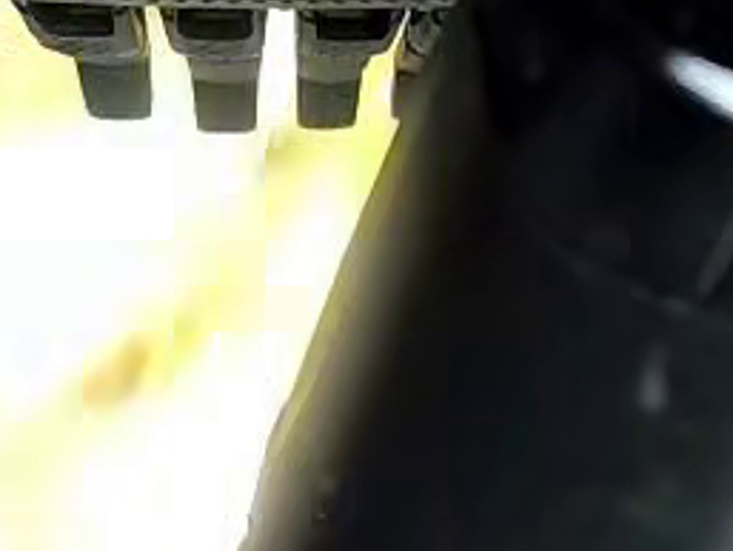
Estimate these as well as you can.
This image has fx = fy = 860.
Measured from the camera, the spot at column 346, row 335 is 0.062m away.
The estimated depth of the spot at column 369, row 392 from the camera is 0.060m.
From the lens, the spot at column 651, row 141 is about 0.046m away.
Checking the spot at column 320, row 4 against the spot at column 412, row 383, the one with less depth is the spot at column 412, row 383.
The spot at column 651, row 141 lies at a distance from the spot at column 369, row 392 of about 0.025m.
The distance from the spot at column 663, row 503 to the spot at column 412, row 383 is 0.018m.
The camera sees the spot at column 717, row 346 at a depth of 0.052m.
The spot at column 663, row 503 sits 0.058m from the camera.
